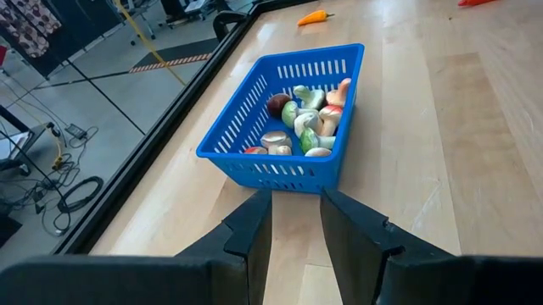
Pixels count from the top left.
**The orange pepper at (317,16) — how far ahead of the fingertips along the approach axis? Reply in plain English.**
423 millimeters along the approach axis.

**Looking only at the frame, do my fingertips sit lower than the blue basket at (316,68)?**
Yes.

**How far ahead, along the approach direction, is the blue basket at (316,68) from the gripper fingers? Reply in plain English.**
The blue basket: 204 millimeters.

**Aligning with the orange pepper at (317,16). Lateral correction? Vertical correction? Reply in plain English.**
That's 63 millimeters to the right and 119 millimeters up.

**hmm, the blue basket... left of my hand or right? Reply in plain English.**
Right, I think.

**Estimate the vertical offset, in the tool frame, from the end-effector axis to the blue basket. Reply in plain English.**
Just 43 millimeters up.

